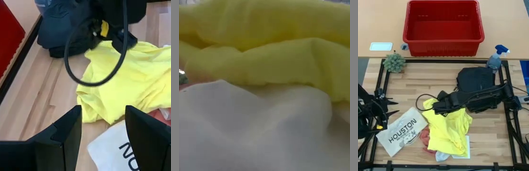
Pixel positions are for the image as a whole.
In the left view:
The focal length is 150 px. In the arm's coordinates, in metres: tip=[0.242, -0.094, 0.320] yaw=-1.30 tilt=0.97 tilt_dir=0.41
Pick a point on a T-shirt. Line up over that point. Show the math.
T-shirt: at (160, 81)
Where the gripper would land: (117, 170)
Error right in the image ≈ 0.132 m
Error up in the image ≈ 0.184 m
Image right, in the arm's axes = (cos(yaw), sin(yaw)) = (cos(-1.30), sin(-1.30)) = (0.267, -0.964)
Image up, in the arm's axes = (-sin(yaw), cos(yaw)) = (0.964, 0.267)
Move = error right × image right + error up × image up = 0.132 × (0.267, -0.964) + 0.184 × (0.964, 0.267) = (0.213, -0.078) m
Goal = tip + move = (0.242, -0.094) + (0.213, -0.078) = (0.455, -0.172) m
Distance to move = √(0.213² + (-0.078)²) = 0.227 m
Lined up already (within 0.02 m)? 0.227 ≥ 0.02, so no
